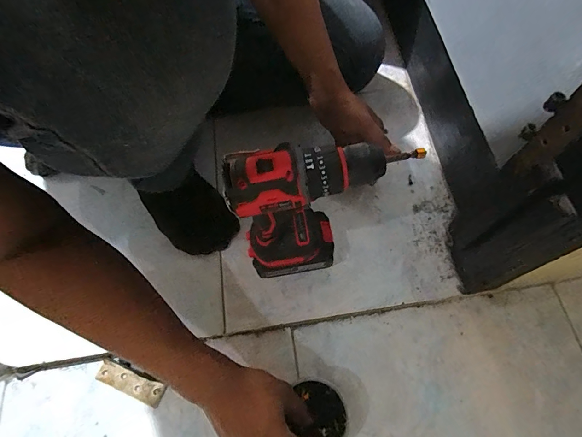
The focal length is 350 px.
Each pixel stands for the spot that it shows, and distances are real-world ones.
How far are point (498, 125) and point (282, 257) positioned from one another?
12.46 inches

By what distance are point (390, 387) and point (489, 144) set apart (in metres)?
0.348

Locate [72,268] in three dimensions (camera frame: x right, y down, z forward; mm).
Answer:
(-209, 47, 347)

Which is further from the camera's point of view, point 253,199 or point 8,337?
point 8,337

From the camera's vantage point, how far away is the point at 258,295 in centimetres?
52.2

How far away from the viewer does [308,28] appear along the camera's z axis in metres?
0.458

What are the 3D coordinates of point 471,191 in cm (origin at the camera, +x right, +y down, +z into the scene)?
(25.9, -3.9, 48.8)

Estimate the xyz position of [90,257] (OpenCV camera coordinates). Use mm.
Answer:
(-203, 40, 368)

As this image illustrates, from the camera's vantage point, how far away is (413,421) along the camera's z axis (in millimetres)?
458

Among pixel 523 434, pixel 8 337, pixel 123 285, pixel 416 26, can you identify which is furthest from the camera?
pixel 416 26

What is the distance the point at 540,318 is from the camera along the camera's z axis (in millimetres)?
500

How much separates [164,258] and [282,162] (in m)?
0.323

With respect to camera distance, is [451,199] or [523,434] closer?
[523,434]

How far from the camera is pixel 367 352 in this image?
0.493m

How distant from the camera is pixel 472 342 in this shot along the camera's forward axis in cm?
49.0

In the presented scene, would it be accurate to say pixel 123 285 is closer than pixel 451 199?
Yes

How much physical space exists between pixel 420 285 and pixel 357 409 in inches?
7.49

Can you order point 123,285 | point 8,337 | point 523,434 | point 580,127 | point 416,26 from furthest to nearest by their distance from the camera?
point 416,26 > point 8,337 > point 523,434 > point 123,285 > point 580,127

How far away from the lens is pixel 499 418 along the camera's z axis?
45.2 cm

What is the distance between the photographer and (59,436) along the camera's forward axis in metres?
0.474

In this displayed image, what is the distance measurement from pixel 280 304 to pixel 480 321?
293 mm

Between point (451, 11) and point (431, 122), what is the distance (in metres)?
0.180

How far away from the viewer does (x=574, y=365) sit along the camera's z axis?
47.3cm
